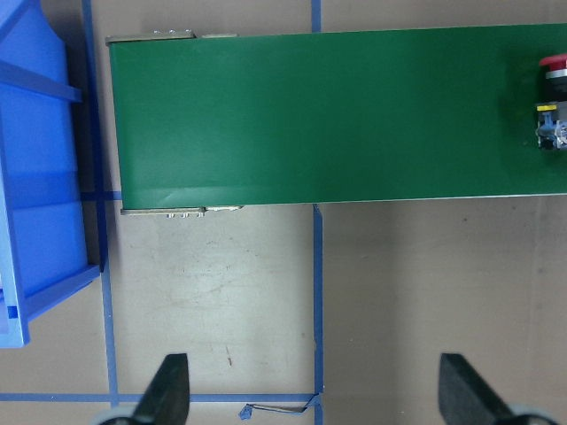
<question>quick q: the spot at pixel x=174, y=410 farther from cam than the spot at pixel x=152, y=14? Return a boolean.</question>
<answer>False</answer>
<question>Measure the spot at pixel x=493, y=358 to the spot at pixel x=483, y=375, straight line. Reply in plain English.</question>
<answer>Between the spot at pixel x=493, y=358 and the spot at pixel x=483, y=375, the distance is 0.9in.</answer>
<question>Determine whether the spot at pixel x=152, y=119 is located at a distance greater than 10in from the camera. Return a boolean.</question>
<answer>True</answer>
